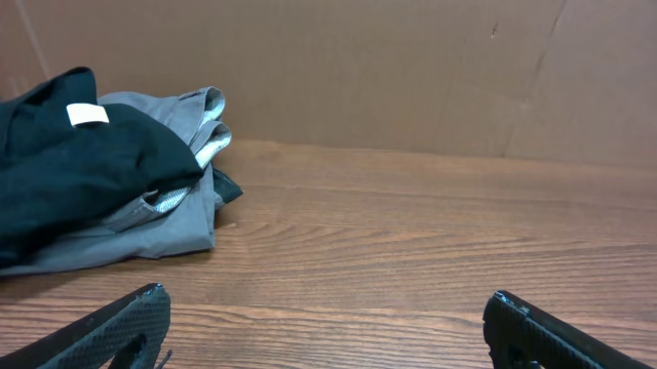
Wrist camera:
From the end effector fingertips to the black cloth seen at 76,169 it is 0.291 meters.
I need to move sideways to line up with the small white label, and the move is 0.262 meters left.
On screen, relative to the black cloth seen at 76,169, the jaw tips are lower.
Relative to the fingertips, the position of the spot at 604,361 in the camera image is lower.
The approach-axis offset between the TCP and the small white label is 0.281 meters.
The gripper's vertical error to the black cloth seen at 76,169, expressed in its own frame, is 0.040 meters down.
